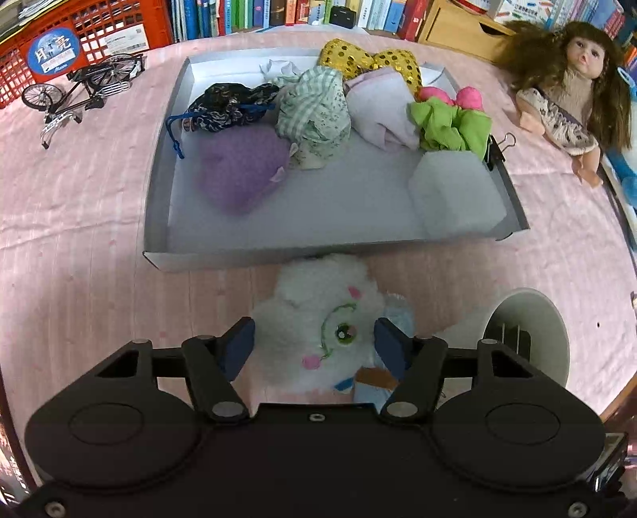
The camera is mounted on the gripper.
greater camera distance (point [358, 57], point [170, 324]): point [358, 57]
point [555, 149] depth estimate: 32 centimeters
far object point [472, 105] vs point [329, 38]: point [329, 38]
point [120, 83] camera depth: 25 centimeters
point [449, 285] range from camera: 22 centimeters
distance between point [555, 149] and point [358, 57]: 33 centimeters
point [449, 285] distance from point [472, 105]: 17 centimeters
